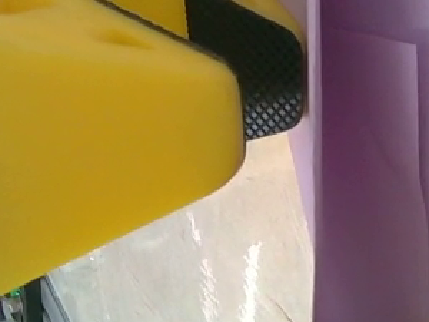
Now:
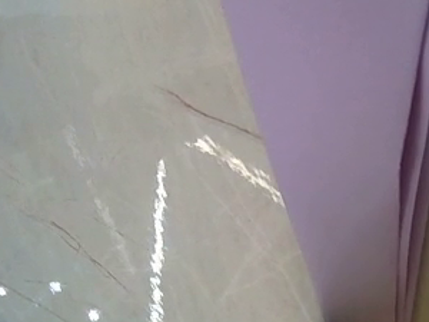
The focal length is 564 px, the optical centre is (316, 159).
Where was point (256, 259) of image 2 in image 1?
out of view
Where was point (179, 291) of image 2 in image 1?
out of view
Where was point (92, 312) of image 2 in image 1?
out of view
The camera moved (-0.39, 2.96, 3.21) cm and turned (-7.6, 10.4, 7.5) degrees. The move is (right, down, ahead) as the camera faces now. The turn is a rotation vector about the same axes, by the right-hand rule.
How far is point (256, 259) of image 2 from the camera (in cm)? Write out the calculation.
Match in image 1: out of view, so can't triangulate
Depth by eye ≈ 9.8 cm
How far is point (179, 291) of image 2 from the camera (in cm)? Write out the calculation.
Match in image 1: out of view, so can't triangulate
Depth by eye ≈ 12.0 cm
